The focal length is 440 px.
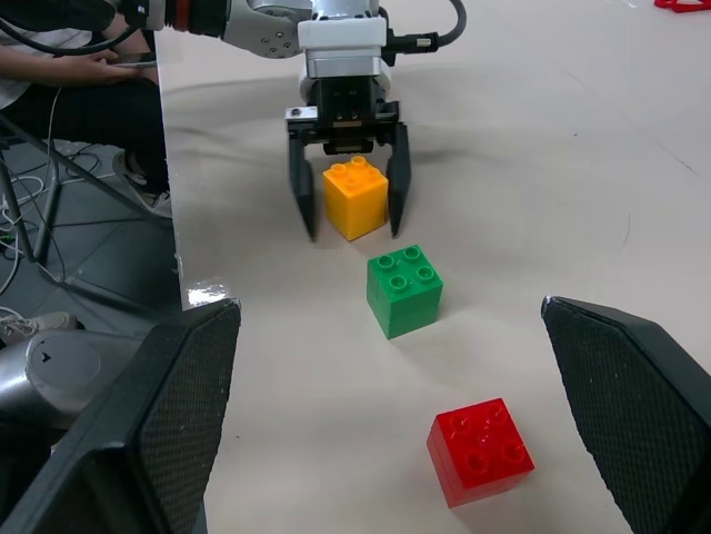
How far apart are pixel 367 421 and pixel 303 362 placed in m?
0.047

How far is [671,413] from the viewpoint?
0.062 meters

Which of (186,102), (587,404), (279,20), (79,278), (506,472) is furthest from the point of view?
(79,278)

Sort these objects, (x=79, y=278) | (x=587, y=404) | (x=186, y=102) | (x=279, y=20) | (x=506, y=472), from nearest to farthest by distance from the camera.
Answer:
(x=587, y=404) < (x=506, y=472) < (x=279, y=20) < (x=186, y=102) < (x=79, y=278)

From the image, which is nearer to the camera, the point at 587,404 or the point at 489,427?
the point at 587,404

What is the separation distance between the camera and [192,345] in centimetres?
7.3

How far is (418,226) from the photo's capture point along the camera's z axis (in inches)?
11.70

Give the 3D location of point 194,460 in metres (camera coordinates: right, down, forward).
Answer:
(-0.026, 0.032, 0.073)

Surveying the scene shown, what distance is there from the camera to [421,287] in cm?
22.3

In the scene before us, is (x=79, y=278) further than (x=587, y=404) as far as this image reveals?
Yes

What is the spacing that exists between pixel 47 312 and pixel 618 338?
47.99 inches

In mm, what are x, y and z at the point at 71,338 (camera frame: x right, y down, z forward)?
(-226, 59, 354)

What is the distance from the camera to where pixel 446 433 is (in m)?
0.175

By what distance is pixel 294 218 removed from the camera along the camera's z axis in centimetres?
30.6

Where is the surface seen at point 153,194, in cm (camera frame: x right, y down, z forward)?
(-49.9, -18.7, 111.6)

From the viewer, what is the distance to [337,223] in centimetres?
29.1

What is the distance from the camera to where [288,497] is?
0.633 ft

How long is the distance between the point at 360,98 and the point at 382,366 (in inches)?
6.49

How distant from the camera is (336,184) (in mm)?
268

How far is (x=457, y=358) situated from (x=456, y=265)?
0.065 meters

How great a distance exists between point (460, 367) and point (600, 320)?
0.519 ft

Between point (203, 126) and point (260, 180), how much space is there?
9.3 cm

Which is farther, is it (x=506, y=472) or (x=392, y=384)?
(x=392, y=384)
